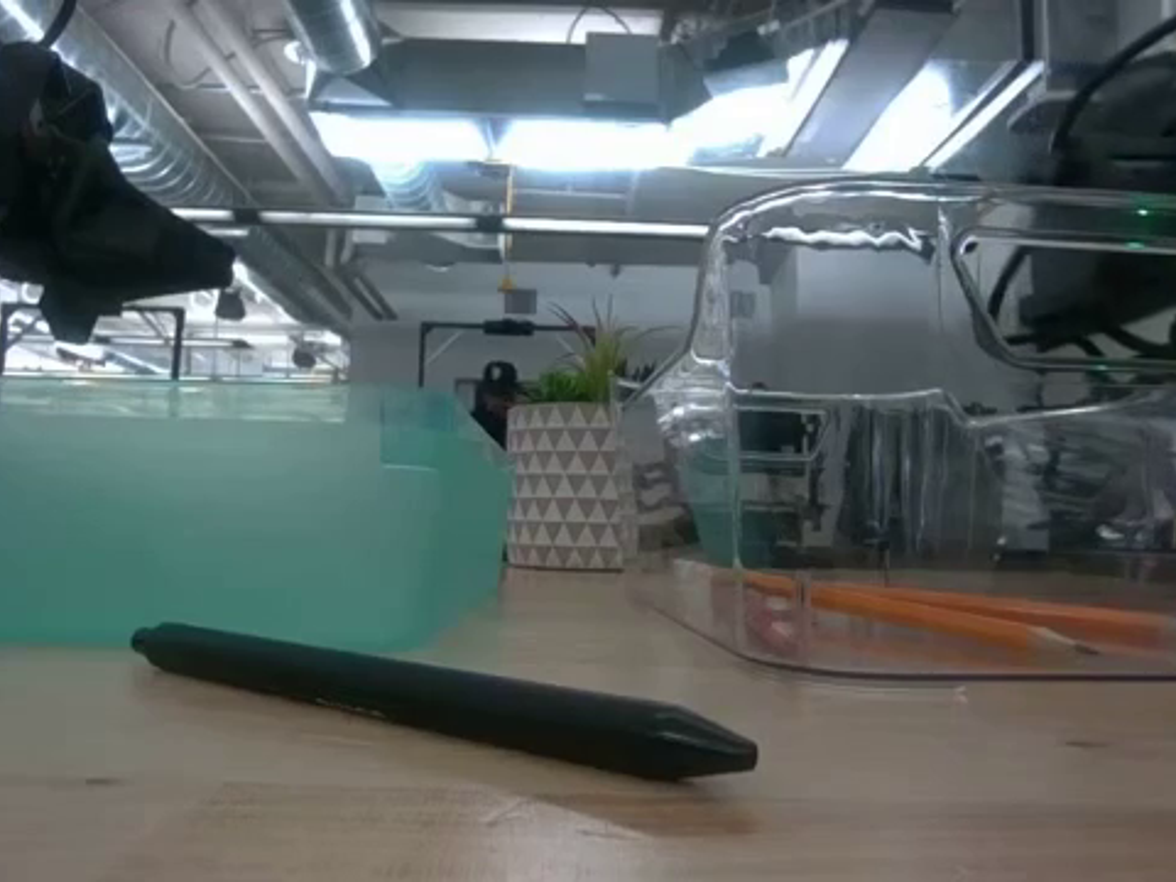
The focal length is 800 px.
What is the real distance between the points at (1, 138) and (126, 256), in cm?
8.1
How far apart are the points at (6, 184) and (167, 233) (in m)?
0.076
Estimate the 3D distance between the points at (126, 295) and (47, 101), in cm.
11.4
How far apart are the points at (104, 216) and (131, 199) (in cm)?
1.5
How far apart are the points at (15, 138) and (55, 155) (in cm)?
5.3
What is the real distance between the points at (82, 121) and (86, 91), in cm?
2.1
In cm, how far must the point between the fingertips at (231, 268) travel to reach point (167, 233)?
3.6
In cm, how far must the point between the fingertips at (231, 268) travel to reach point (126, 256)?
5.2
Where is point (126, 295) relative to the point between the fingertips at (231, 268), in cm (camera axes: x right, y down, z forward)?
-5.3, 1.6, -0.7
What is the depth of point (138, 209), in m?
0.398
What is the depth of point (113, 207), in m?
0.395
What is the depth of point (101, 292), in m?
0.414
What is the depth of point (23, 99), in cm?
32.1
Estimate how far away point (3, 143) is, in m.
0.314
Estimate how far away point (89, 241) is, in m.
0.374
